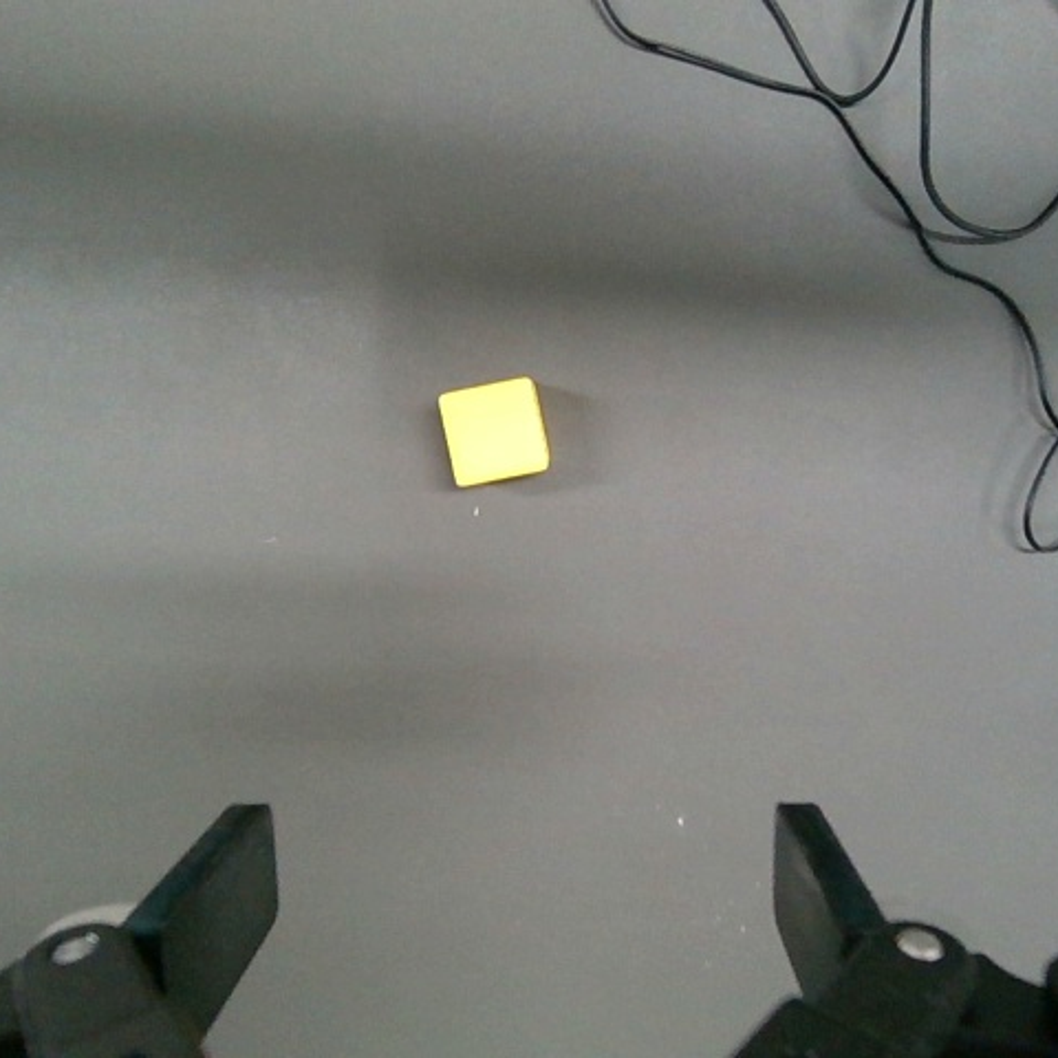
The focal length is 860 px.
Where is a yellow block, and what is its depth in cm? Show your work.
Location: (497, 435)
Edge pixels: (485, 384), (504, 479)
Apparent size = √((504 − 485)² + (479 − 384)²) = 97 px
Actual size ≈ 5.2 cm
Distance from the camera = focal length × actual size / apparent size = 860 × 5.2 / 97 = 46.1 cm
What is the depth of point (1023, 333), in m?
0.498
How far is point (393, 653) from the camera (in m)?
0.523
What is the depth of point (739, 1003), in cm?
55.6
